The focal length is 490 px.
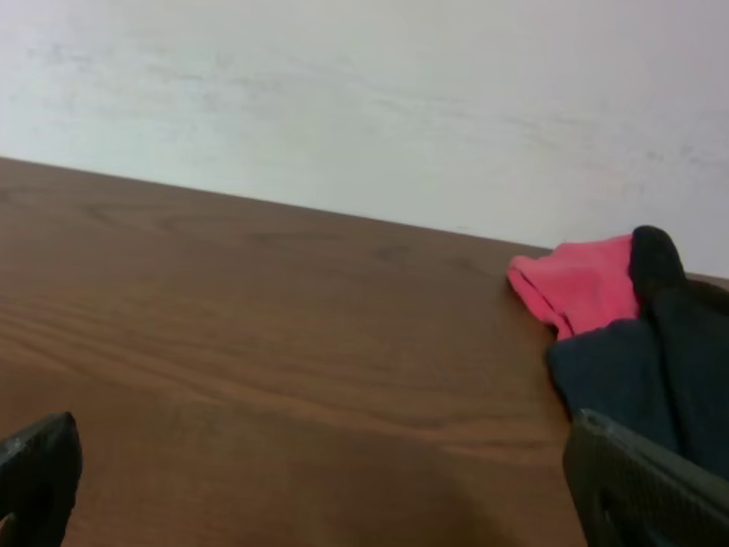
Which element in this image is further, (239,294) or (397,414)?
(239,294)

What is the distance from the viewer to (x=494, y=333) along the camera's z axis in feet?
1.458

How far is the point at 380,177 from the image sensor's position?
59.1 centimetres

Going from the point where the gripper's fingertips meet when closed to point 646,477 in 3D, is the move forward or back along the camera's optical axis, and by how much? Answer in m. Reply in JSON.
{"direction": "back", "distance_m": 0.019}

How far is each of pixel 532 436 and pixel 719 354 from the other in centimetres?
14.7

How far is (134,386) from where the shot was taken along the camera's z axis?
317mm

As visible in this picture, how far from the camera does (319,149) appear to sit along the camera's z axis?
57.7cm

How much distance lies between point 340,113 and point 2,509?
1.754 feet

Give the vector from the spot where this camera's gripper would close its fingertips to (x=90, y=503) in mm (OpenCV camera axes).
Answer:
(-134, 86, 149)

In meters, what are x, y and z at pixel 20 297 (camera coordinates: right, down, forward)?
(-0.280, 0.019, 0.375)

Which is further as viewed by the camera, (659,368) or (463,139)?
(463,139)

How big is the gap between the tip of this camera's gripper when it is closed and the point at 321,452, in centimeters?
22.0

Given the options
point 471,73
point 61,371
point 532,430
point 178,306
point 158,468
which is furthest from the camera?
point 471,73

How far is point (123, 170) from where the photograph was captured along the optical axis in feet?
1.992

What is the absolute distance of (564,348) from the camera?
396 mm

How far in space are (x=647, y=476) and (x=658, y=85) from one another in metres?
0.579

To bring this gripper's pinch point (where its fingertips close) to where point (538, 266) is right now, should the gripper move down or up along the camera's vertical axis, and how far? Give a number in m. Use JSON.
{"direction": "up", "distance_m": 0.042}

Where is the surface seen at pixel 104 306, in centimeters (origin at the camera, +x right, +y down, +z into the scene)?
(-21.3, 2.7, 38.4)

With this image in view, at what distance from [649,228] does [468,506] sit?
0.364 meters

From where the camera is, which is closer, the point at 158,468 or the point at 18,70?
the point at 158,468

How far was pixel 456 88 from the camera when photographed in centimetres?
54.3

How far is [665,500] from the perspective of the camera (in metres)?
0.072

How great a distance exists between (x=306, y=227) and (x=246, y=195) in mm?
100

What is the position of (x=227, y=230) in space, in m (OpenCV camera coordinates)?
(-0.152, -0.048, 0.532)

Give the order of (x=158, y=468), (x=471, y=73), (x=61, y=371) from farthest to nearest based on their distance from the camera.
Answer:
(x=471, y=73) > (x=61, y=371) > (x=158, y=468)

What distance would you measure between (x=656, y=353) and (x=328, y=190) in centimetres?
37.8

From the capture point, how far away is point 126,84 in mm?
554
